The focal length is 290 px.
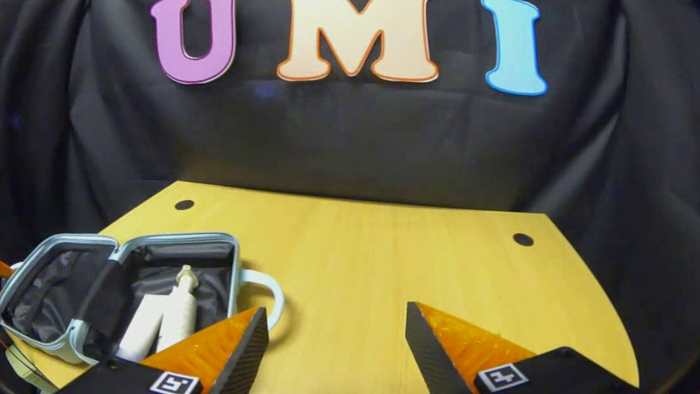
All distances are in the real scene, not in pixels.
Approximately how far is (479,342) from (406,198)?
64.2cm

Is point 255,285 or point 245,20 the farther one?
point 245,20

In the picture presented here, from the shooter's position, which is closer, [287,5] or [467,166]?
[287,5]

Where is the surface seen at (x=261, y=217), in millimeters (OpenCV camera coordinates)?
(-214, 57, 658)

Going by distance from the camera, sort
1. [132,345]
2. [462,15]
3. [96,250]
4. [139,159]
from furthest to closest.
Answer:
[139,159], [462,15], [96,250], [132,345]

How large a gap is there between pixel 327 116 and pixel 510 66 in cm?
47.9

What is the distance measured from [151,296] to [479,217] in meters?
0.774

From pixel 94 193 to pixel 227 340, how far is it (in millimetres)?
1020

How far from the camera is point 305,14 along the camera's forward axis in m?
0.518

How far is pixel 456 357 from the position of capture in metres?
0.091

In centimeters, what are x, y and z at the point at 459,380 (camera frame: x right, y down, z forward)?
(3.9, 7.2, 7.3)

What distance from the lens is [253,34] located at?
0.539 meters

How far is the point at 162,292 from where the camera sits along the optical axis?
1.287ft

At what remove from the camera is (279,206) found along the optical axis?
0.710 meters

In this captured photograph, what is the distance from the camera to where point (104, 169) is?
2.114 feet

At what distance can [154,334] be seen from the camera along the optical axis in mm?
304

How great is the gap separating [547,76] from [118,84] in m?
1.204

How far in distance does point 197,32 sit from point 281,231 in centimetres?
61.0

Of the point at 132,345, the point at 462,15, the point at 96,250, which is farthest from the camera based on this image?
the point at 462,15

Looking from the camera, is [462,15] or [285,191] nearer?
[462,15]

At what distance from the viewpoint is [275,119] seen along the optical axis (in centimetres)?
64.7

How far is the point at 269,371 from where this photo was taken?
1.003ft

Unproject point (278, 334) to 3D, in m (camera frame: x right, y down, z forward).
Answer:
(-0.103, 0.236, 0.369)
